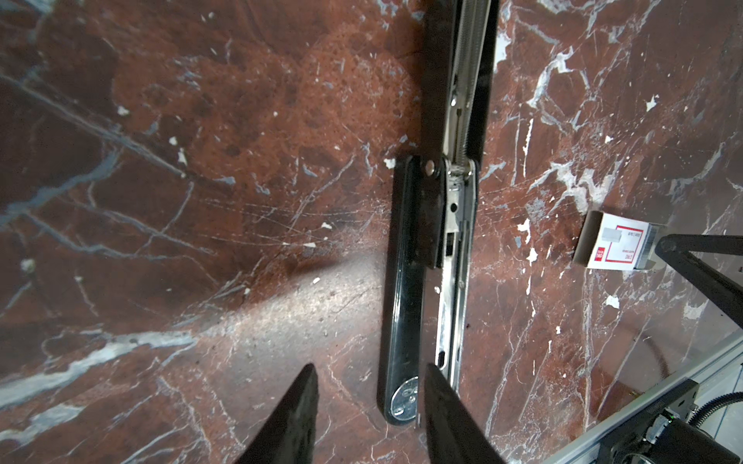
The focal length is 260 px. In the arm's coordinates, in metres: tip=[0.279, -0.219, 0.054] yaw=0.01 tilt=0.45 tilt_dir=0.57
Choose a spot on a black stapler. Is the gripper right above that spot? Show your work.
Black stapler: at (402, 301)
Going straight down, the gripper lands at: (333, 315)
Offset right in the image ≈ 0.037 m
Offset up in the image ≈ 0.004 m
Image right, in the arm's axes = (cos(yaw), sin(yaw)) = (cos(0.01), sin(0.01)) = (1.000, 0.010)
Image up, in the arm's axes = (-sin(yaw), cos(yaw)) = (-0.010, 1.000)
Move = offset right × image right + offset up × image up = 0.037 × (1.000, 0.010) + 0.004 × (-0.010, 1.000) = (0.037, 0.004) m
Goal = tip + move = (0.279, -0.219) + (0.037, 0.004) = (0.316, -0.215) m
Length of the move = √(0.037² + 0.004²) = 0.037 m
Lined up (within 0.02 m)? 0.037 ≥ 0.02, so no
